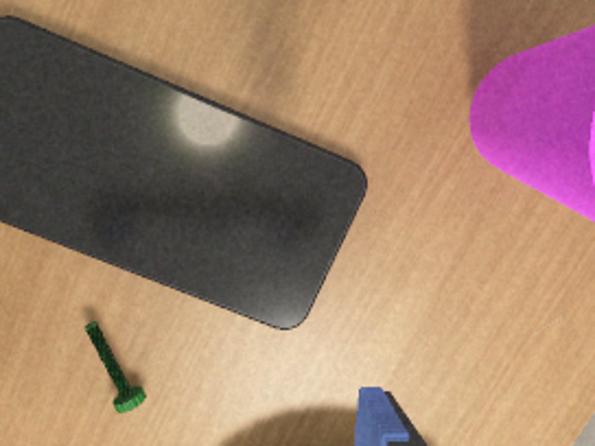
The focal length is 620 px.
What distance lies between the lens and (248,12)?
241 mm

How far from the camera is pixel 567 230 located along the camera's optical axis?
27.5cm

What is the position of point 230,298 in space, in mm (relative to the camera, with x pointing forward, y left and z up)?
(255, 28, -31)

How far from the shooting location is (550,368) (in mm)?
287

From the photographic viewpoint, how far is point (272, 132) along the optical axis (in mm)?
243

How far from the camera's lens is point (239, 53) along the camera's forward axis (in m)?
0.24

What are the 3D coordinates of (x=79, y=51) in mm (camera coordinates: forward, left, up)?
(228, 82, 64)

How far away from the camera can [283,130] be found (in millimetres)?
252

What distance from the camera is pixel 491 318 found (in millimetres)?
279

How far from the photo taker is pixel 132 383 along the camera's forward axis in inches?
10.46
